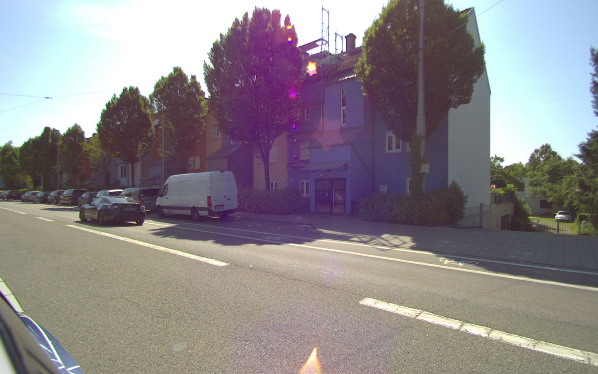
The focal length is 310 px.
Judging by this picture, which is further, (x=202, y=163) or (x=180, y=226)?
(x=202, y=163)

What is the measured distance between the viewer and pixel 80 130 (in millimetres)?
47944

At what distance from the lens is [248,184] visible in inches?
1017

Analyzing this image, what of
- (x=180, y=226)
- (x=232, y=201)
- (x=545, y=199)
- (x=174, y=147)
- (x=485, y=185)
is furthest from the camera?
(x=545, y=199)

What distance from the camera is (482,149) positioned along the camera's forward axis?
849 inches

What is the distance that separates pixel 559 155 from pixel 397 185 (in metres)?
81.7

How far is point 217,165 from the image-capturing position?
83.2 ft

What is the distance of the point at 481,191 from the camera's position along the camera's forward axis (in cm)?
2142

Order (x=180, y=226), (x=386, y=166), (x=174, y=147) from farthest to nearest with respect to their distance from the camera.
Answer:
(x=174, y=147) > (x=386, y=166) > (x=180, y=226)

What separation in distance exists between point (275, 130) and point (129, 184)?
101 feet

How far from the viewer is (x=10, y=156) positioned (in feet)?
202

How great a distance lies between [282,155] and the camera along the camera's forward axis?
943 inches

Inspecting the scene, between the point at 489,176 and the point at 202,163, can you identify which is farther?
the point at 202,163

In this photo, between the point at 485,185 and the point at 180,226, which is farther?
the point at 485,185

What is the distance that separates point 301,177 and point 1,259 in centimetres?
1753

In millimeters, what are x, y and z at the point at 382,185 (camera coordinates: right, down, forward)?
(5280, -32, 18494)

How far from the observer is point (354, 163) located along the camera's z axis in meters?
17.0

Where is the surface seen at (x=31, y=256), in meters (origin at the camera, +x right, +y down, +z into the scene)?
(-5.87, 1.53, 6.93)

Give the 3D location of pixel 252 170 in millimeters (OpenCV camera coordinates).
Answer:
(-3536, -1231, 26203)

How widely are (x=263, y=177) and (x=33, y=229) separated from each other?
50.9ft

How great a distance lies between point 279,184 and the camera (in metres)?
24.1

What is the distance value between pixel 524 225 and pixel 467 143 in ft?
69.1

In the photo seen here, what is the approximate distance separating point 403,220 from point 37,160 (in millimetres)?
61660
